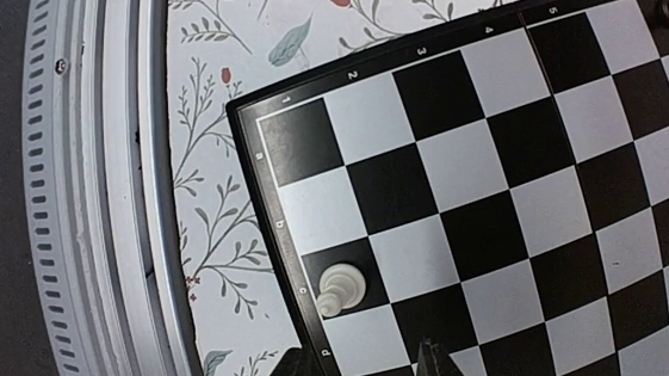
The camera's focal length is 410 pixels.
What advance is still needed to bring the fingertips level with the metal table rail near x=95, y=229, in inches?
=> Around 4.3 in
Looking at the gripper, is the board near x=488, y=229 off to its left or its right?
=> Right
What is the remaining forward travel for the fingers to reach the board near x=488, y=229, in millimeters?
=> Around 72 mm
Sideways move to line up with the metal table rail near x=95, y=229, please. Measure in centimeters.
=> 16.1 cm left
